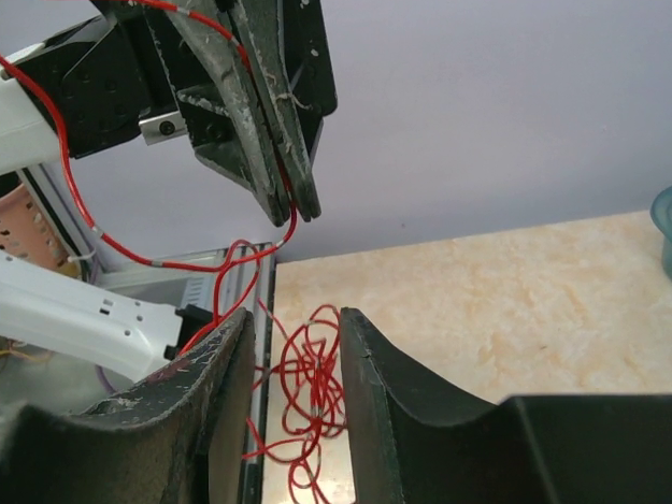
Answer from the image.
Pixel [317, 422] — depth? About 49.9 centimetres
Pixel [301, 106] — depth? About 17.6 centimetres
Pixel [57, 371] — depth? About 59.5 centimetres
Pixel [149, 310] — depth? About 41.5 centimetres
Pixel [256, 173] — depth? About 12.3 centimetres
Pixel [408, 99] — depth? About 61.1 centimetres
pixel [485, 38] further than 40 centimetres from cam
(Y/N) Y
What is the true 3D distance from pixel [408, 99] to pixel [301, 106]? About 47.1 centimetres
